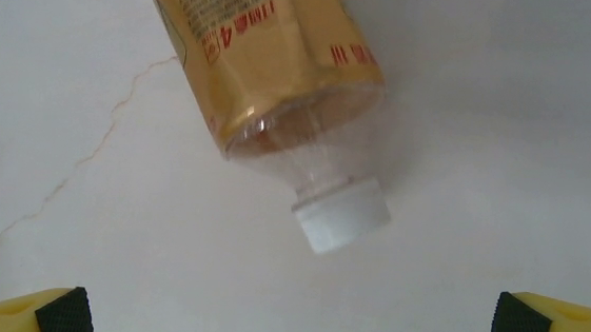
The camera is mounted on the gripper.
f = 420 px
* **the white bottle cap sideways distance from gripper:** 1.6 cm to the right
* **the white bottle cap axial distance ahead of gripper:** 4.2 cm
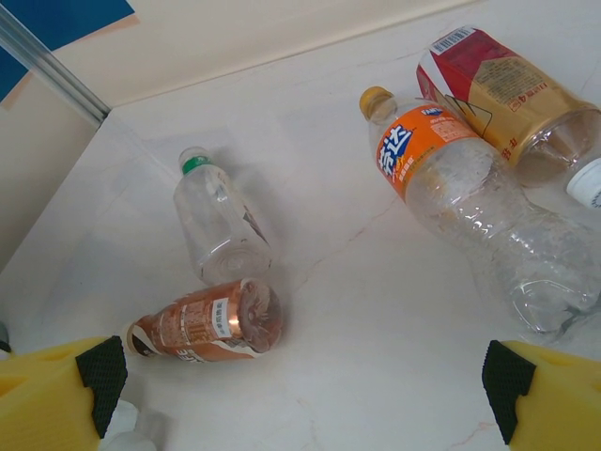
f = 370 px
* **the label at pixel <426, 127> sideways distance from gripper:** 8.7 cm to the right
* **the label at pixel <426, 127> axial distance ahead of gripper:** 19.6 cm
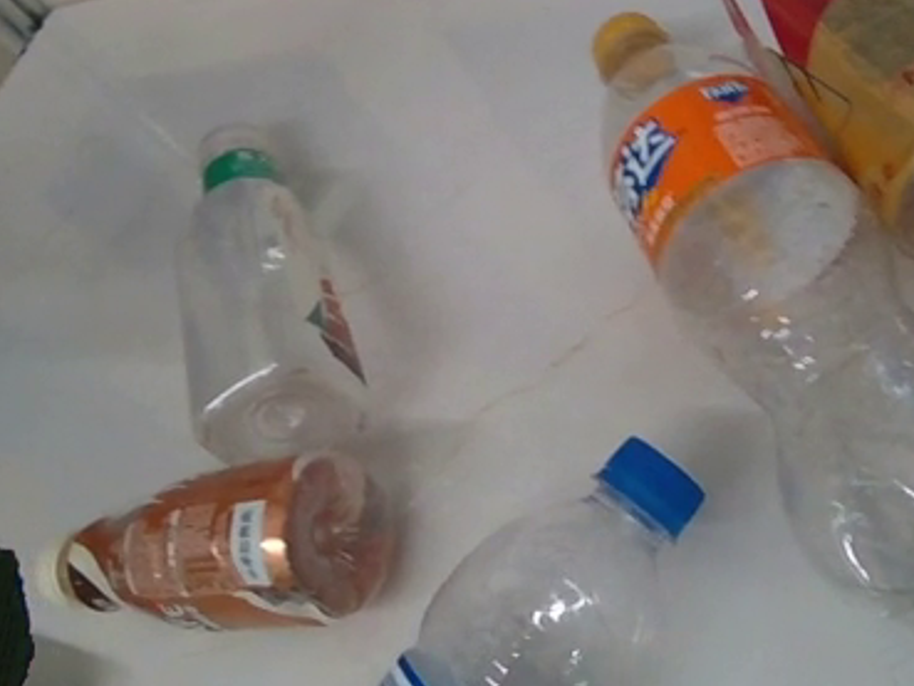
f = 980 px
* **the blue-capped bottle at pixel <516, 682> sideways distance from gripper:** 0.6 cm to the right
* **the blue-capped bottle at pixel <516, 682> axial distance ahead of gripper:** 12.2 cm
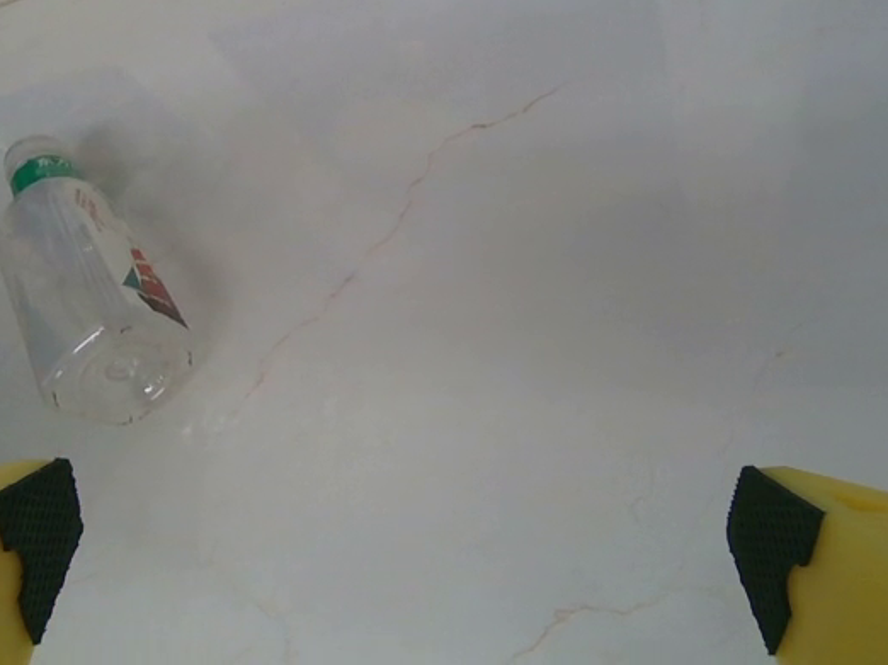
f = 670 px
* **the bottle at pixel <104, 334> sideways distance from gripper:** 12.6 cm to the left
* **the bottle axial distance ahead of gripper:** 16.8 cm
